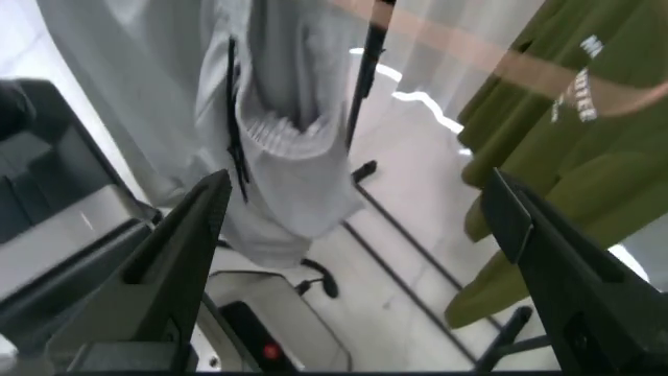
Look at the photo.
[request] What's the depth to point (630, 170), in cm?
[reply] 35.7 centimeters, roughly.
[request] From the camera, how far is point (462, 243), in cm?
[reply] Somewhere near 119.8 centimeters.
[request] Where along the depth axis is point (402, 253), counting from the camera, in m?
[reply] It's about 1.142 meters away.
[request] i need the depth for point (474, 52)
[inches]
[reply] 51.0 inches.
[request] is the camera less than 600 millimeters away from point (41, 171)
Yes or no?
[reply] Yes.
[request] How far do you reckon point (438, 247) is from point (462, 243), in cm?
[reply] ~9.5 centimeters
